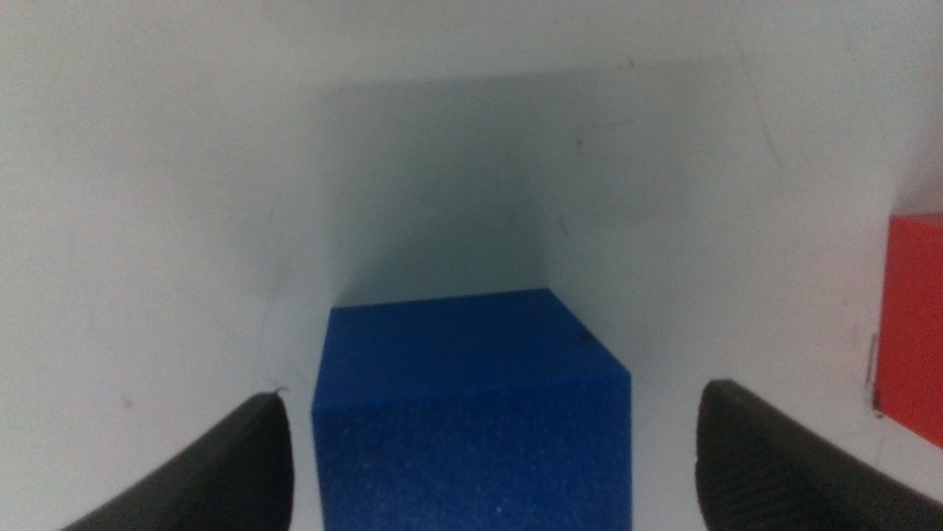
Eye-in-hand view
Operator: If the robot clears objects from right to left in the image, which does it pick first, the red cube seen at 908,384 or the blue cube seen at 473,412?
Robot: the red cube
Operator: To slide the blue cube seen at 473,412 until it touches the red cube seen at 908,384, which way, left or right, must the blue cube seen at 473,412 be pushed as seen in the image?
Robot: right
